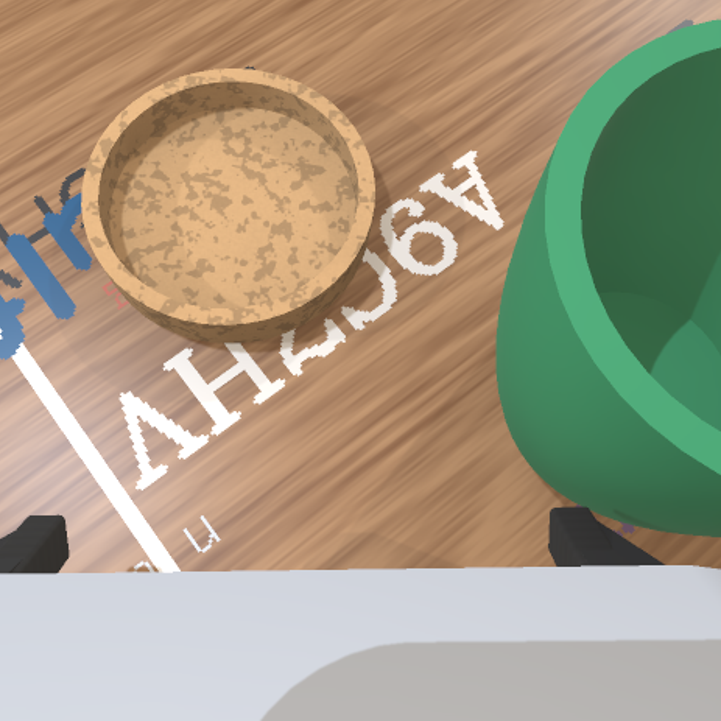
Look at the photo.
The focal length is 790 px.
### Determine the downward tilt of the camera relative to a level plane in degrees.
71 deg.

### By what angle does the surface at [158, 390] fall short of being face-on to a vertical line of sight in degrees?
0 deg.

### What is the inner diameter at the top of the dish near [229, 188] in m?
0.056 meters.

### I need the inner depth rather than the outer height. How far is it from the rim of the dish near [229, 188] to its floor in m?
0.009 meters.

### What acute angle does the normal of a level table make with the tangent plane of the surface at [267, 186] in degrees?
90 deg.

